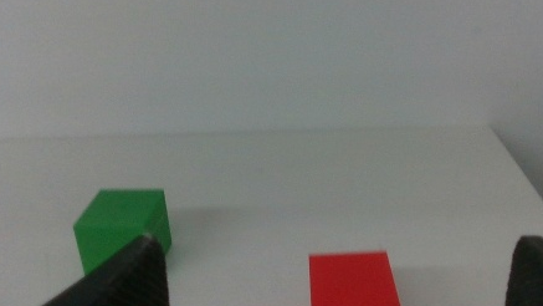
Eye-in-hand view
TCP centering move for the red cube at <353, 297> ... right: 1.9 centimetres, down: 12.8 centimetres
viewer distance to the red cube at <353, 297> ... 31.6 centimetres
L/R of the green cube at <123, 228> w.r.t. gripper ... left
